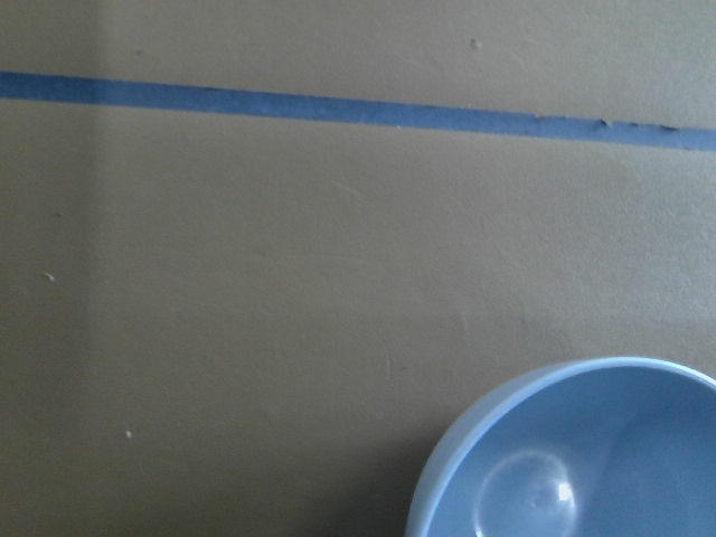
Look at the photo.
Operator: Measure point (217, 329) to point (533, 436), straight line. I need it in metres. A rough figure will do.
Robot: Approx. 0.12 m
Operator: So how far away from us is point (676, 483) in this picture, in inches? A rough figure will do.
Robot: Approx. 7 in
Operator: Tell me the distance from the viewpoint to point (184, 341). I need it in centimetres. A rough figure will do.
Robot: Approx. 19 cm
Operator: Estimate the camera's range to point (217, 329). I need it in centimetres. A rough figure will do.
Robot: Approx. 20 cm
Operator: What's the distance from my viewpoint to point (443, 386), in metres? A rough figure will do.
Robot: Approx. 0.21 m
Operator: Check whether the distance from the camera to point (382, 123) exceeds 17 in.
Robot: No
